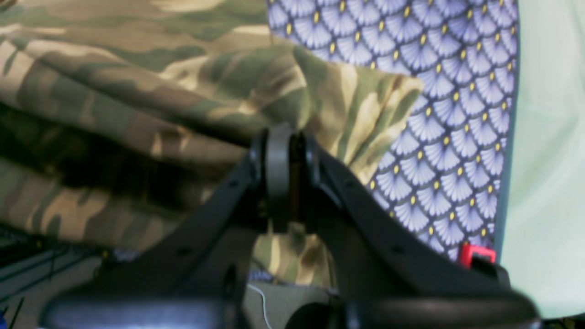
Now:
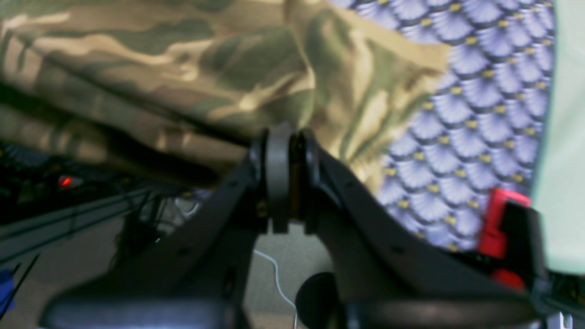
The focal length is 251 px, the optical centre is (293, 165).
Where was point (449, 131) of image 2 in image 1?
[415, 192]
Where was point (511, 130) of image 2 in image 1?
[472, 188]
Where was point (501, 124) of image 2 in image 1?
[462, 183]
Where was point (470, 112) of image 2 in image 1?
[433, 174]
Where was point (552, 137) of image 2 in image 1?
[511, 192]
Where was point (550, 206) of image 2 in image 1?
[514, 257]
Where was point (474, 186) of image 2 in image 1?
[441, 241]
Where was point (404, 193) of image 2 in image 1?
hidden
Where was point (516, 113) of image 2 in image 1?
[476, 173]
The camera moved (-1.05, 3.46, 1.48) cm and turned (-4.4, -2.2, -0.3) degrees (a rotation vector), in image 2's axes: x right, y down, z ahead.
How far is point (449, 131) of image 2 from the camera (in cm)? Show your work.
Match in image 1: (415, 192)
Lens distortion: small
Without the rotation = (415, 192) rotated by (4.4, 2.2, 0.3) degrees = (426, 174)
Disparity in y = 174 - 131 = 43 px
Pixels from centre = 174 - 165 = 9 px
Depth = (focal length × move down - pixels from centre × move ahead) / disparity = (251 × 3.46 - 9 × 1.48) / 43 = (868.46 - 13.32) / 43 = 855.14 / 43 = 19.9 cm
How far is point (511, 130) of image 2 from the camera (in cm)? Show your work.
Match in image 1: (472, 188)
Lens distortion: small
Without the rotation = (472, 188) rotated by (4.4, 2.2, 0.3) degrees = (486, 170)
Disparity in y = 170 - 130 = 40 px
Pixels from centre = 170 - 165 = 5 px
Depth = (focal length × move down - pixels from centre × move ahead) / disparity = (251 × 3.46 - 5 × 1.48) / 40 = (868.46 - 7.4) / 40 = 861.06 / 40 = 21.5 cm
